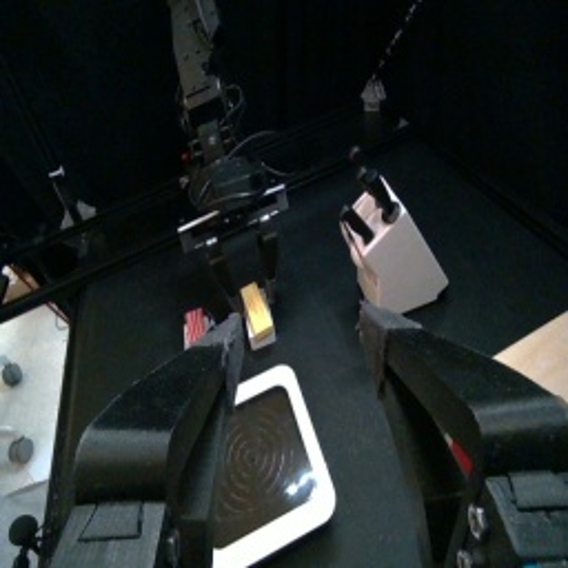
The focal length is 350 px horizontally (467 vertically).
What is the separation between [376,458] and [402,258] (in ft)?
0.63

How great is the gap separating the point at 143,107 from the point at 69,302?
383 mm

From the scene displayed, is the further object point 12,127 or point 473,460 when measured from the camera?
point 12,127

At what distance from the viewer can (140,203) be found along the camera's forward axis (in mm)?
881

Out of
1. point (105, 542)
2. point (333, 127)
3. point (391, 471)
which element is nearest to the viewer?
point (105, 542)

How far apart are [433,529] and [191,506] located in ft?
0.23

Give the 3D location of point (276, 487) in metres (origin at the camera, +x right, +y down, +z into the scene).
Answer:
(-0.010, 0.165, 0.373)

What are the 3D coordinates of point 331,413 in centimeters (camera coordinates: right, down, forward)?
(5.7, 12.2, 42.9)

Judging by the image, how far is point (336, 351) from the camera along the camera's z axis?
48.7 cm

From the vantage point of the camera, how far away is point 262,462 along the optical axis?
39.2 cm

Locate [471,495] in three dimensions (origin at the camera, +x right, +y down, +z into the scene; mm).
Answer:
(41, 36, 77)

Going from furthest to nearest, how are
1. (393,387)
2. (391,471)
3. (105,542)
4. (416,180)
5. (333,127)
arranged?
(333,127)
(416,180)
(391,471)
(393,387)
(105,542)

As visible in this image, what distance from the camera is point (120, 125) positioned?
2.752 ft

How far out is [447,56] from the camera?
2.206 ft

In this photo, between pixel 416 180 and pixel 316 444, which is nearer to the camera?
pixel 316 444

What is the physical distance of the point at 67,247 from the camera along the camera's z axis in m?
0.89

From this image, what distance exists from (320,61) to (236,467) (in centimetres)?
74.6

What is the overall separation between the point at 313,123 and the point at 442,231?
44.2cm

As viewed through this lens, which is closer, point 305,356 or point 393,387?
point 393,387

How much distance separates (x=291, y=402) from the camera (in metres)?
0.43

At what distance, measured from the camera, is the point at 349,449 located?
1.307 ft

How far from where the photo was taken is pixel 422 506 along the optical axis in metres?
0.10

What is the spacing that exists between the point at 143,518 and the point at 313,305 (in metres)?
0.49
